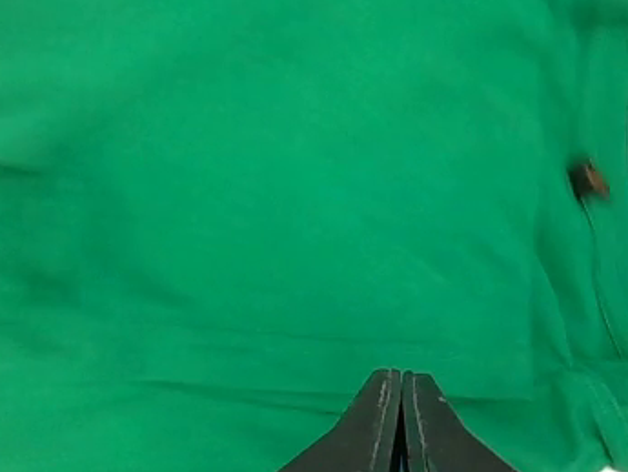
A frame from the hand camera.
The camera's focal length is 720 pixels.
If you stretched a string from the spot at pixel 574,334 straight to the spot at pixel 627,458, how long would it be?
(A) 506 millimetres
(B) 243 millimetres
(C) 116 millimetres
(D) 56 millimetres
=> D
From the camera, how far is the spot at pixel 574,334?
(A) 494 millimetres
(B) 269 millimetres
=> B
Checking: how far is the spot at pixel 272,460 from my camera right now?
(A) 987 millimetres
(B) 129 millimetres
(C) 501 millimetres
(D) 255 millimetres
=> D
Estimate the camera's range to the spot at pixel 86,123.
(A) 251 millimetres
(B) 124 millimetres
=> A
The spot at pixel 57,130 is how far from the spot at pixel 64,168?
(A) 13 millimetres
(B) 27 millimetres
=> A
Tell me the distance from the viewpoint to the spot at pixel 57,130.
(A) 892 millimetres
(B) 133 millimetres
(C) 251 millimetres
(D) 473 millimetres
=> C
